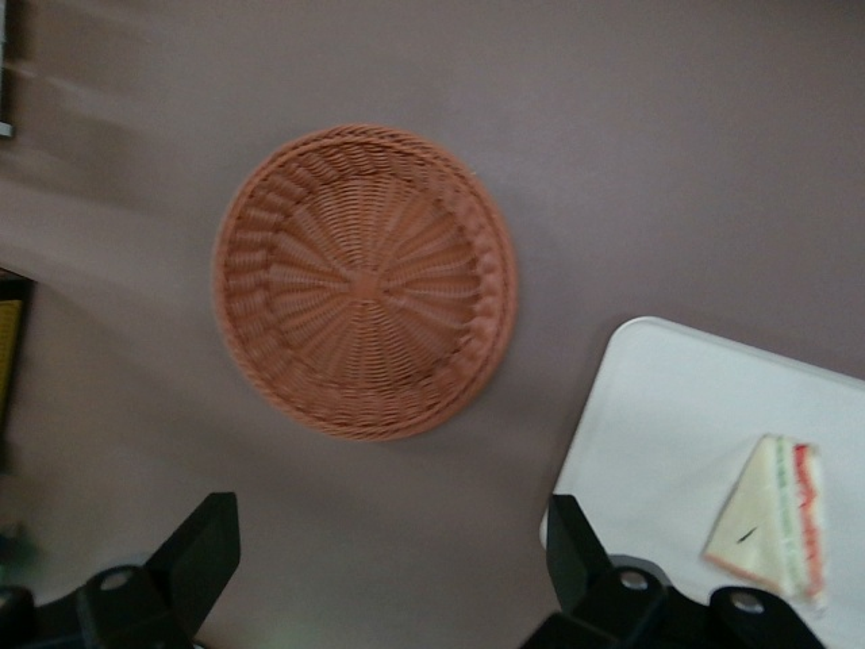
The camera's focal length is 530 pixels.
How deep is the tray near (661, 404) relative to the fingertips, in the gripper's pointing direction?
Approx. 0.339 m
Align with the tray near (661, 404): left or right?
Right
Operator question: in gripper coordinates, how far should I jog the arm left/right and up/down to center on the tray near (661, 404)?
Right: 0.235 m and down: 0.077 m
